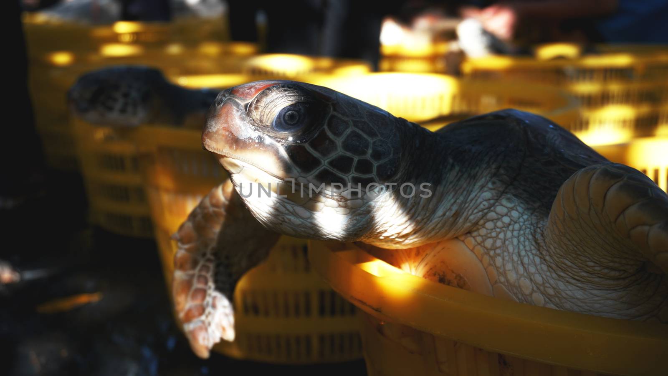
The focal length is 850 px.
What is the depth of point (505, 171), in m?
0.446
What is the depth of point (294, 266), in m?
0.566
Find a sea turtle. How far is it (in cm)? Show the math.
Position in the image: (136, 99)
Edge pixels: (68, 92), (210, 104)
Size in pixels = √((210 − 68)² + (104 − 92)²) = 143 px
True size ≈ 12.0 cm
Distance from the camera = focal length × true size / size in pixels = 850 × 12.0 / 143 = 71.3 cm
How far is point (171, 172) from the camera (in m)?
0.570
